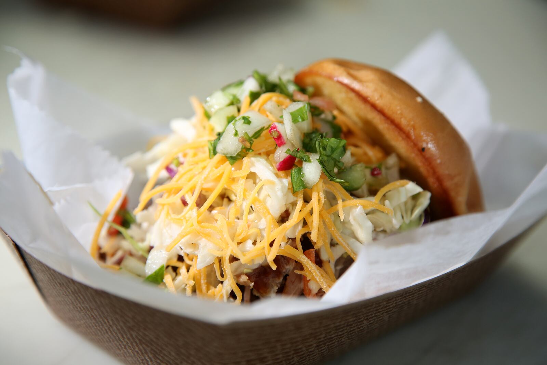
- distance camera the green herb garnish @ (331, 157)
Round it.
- 0.21 m
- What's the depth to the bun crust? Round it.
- 0.23 m
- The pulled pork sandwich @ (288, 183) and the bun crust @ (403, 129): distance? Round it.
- 0.05 m
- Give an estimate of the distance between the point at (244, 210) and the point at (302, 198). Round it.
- 0.02 m
